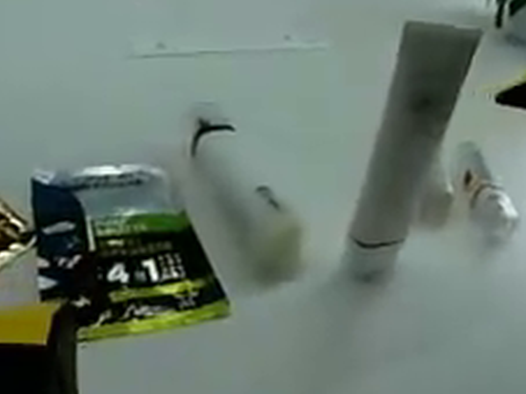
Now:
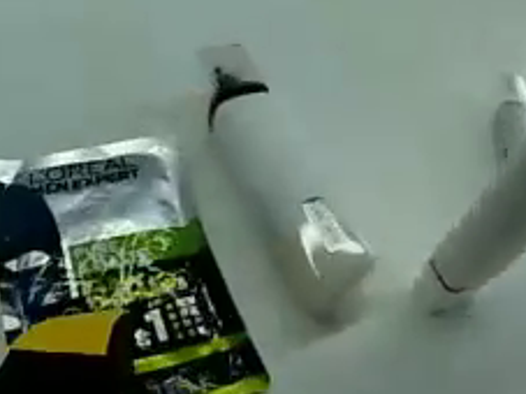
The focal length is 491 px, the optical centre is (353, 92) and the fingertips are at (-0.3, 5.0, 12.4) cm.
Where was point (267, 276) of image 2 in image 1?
[233, 246]
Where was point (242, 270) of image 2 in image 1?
[215, 240]
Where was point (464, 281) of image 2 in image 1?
[374, 232]
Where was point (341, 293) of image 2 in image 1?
[285, 248]
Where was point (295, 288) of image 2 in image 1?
[252, 250]
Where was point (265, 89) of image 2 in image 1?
[232, 129]
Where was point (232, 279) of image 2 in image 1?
[208, 245]
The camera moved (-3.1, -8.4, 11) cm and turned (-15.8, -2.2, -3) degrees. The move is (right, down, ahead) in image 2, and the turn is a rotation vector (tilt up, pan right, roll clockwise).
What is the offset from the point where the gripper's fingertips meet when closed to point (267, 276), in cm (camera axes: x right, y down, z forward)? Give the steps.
Match in image 1: (233, 246)
Lens distortion: significant, but it mostly cancels in the depth
Without the rotation = (233, 246) rotated by (15.8, 2.2, 3) degrees = (254, 100)
Shift in y = 100 - 276 = -176 px
Pixels from centre = 100 - 92 = 8 px
Depth = (focal length · move down - pixels from centre · move ahead) / shift = (491 · (-8.4) - 8 · 11) / (-176) = (-4124.4 - 88) / (-176) = -4212.4 / (-176) = 23.9 cm
Right of the camera ≈ -4.4 cm
Down from the camera ≈ 9.5 cm
From the fingertips = (right, down, depth) - fingertips = (-4.4, 9.5, 23.9) - (-0.3, 5.0, 12.4) = (-4.1, 4.5, 11.5) cm
Would closing now pinch that exact spot? no
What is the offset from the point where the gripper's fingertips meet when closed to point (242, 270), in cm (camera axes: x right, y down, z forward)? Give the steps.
Match in image 1: (215, 240)
Lens distortion: significant, but it mostly cancels in the depth
Without the rotation = (215, 240) rotated by (15.8, 2.2, 3) degrees = (237, 93)
Shift in y = 93 - 270 = -177 px
Pixels from centre = 93 - 92 = 1 px
Depth = (focal length · move down - pixels from centre · move ahead) / shift = (491 · (-8.4) - 1 · 11) / (-177) = (-4124.4 - 11) / (-177) = -4135.4 / (-177) = 23.4 cm
Right of the camera ≈ -5.6 cm
Down from the camera ≈ 9.0 cm
From the fingertips = (right, down, depth) - fingertips = (-5.6, 9.0, 23.4) - (-0.3, 5.0, 12.4) = (-5.3, 4.0, 11.0) cm
Would closing now pinch that exact spot? no
